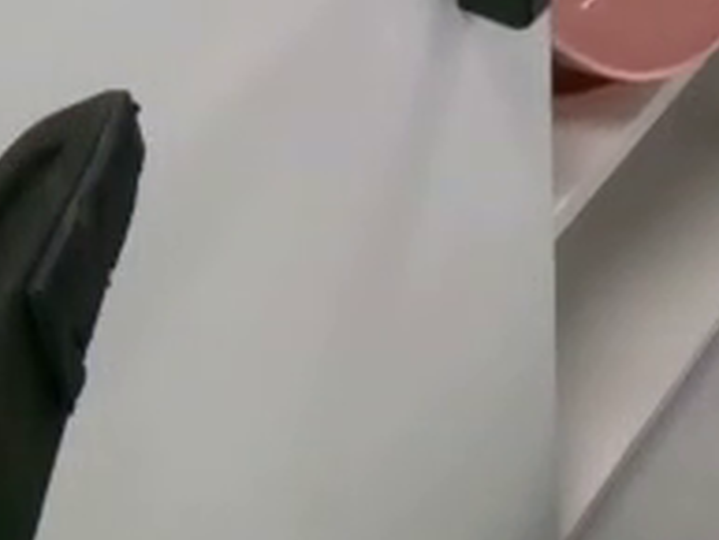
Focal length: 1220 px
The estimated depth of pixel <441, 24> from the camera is 11.8 inches.
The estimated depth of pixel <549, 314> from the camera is 17.9 inches.
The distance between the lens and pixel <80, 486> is 10.4 inches.
